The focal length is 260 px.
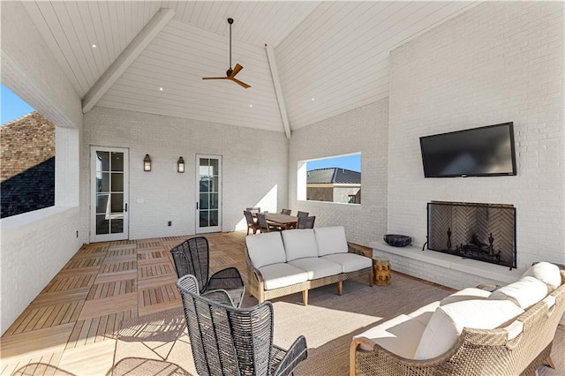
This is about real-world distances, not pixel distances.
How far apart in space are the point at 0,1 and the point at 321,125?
23.2 ft

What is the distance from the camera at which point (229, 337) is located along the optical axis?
136 cm

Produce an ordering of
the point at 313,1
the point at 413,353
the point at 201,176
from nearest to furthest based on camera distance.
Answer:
1. the point at 413,353
2. the point at 313,1
3. the point at 201,176

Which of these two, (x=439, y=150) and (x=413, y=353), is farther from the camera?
(x=439, y=150)

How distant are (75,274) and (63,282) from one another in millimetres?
432

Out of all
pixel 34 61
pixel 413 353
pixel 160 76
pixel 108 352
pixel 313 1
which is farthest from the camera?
pixel 160 76

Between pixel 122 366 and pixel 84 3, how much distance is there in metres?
4.47

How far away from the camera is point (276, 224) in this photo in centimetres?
626

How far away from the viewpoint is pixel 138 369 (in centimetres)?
220

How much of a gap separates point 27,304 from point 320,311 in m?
3.70

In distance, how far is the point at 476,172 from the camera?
390 cm

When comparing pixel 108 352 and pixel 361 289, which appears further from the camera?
pixel 361 289

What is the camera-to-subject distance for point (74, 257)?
5422 millimetres

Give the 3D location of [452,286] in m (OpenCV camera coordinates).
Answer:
(2.65, 1.53, 4.00)

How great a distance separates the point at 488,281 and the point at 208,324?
395cm

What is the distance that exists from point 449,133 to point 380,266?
241 cm

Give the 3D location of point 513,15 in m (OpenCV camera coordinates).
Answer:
(3.20, -2.39, 3.56)

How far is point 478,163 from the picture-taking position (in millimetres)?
3863

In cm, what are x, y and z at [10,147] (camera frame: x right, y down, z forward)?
(-683, -101, 644)

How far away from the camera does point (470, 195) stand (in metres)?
4.03

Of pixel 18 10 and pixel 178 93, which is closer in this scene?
pixel 18 10

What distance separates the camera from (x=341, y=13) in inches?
195

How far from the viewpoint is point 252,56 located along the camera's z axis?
22.4 feet
